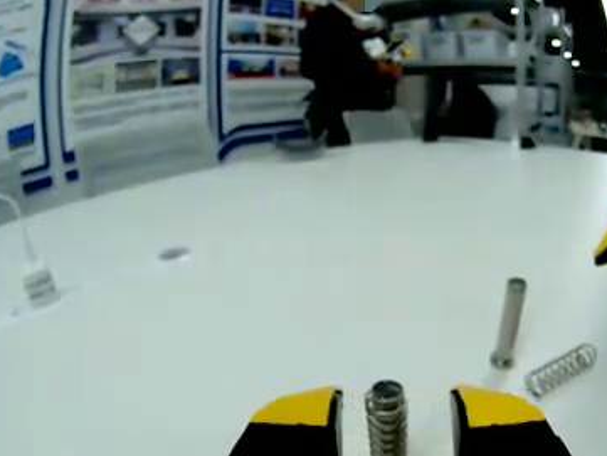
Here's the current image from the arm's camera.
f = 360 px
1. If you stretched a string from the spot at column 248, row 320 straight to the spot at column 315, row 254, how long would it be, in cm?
Around 13 centimetres.
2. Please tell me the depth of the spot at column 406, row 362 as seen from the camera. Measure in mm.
Roughly 204 millimetres.
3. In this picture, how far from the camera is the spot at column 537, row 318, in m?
Around 0.22 metres.
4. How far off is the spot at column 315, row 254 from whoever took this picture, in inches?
About 15 inches from the camera.
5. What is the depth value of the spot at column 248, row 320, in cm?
The spot at column 248, row 320 sits about 27 centimetres away.
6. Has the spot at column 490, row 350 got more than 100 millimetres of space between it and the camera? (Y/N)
Y.
